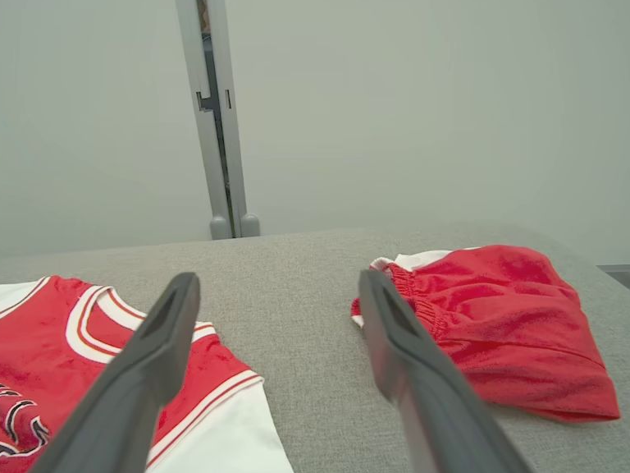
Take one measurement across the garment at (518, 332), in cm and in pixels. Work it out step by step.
Physical size: about 16.1 cm
Opposite edges: (449, 251), (593, 420)
Apparent size = sqrt((593 - 449)^2 + (420 - 251)^2) = 222 px
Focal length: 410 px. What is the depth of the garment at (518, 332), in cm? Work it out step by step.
Distance = focal length * physical size / apparent size = 410 * 16.1 / 222 = 29.7 cm
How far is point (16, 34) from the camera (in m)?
0.723
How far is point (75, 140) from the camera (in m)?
0.818
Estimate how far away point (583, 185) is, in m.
0.838
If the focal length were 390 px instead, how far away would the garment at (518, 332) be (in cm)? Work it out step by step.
Distance = focal length * physical size / apparent size = 390 * 16.1 / 222 = 28.3 cm
